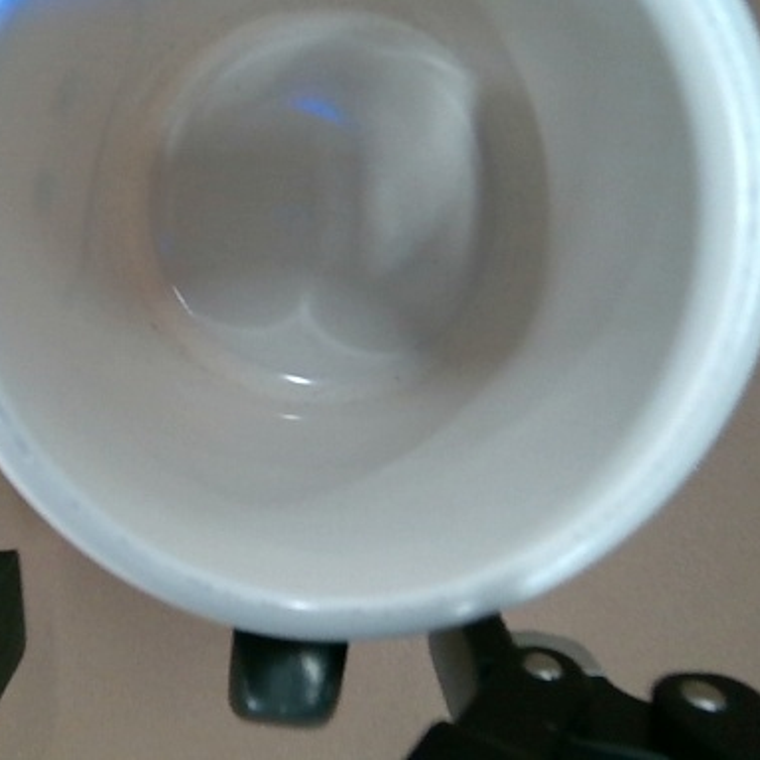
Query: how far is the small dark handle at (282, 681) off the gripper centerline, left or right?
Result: 1.1 centimetres right.
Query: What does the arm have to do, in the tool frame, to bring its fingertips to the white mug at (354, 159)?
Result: 2.7 centimetres right, 8.6 centimetres up, 0.7 centimetres forward.
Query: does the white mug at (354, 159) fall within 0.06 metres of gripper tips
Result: no
